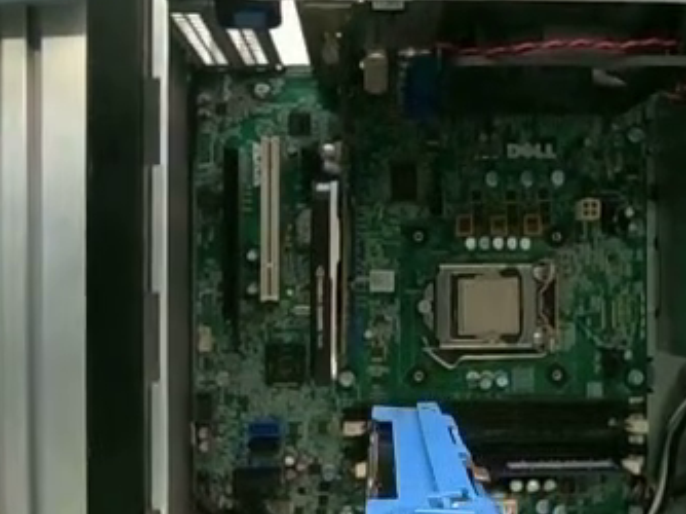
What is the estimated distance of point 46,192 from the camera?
0.46 metres

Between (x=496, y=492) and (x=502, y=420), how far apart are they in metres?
0.04

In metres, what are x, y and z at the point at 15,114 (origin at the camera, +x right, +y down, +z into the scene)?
(-0.181, -0.079, 0.460)

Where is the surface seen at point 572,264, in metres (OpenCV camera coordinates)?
(0.124, 0.004, 0.434)

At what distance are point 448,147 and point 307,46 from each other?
9.5 centimetres

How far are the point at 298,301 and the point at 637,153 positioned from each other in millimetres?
200

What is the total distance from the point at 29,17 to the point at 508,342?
318 millimetres

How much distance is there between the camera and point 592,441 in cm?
42.6

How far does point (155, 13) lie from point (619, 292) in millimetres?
279

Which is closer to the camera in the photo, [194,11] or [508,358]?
[194,11]

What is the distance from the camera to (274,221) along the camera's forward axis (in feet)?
1.40

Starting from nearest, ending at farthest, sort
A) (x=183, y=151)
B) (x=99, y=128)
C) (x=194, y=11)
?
(x=99, y=128) < (x=194, y=11) < (x=183, y=151)

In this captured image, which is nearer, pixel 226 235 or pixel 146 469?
pixel 146 469

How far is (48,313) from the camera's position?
0.46 metres

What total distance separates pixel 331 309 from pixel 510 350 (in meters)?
0.12

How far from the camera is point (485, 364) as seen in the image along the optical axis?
0.43 meters

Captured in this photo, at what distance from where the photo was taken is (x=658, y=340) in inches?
17.23

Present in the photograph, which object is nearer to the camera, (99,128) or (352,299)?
(99,128)

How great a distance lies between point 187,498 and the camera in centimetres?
41.4

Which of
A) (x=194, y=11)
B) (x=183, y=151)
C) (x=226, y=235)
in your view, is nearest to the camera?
(x=194, y=11)

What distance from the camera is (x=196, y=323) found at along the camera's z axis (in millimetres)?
438

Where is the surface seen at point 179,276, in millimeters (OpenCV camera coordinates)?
(-71, 9, 359)

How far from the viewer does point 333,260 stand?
367mm
